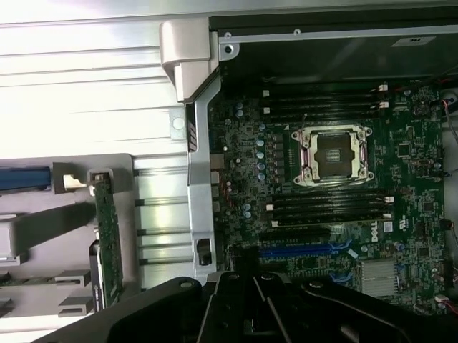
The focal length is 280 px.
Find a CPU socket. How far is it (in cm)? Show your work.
Position in the image: (333, 150)
Endpoints: (301, 157), (366, 153)
Size in pixels = √((366 − 301)² + (157 − 153)²) = 65 px
Physical size ≈ 8.3 cm
Distance from the camera = focal length × physical size / size in pixels = 280 × 8.3 / 65 = 35.8 cm
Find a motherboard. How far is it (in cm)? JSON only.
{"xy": [328, 171], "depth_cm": 34.8}
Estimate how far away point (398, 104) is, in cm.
35.0
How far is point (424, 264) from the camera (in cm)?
35.8
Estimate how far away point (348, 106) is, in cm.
34.7
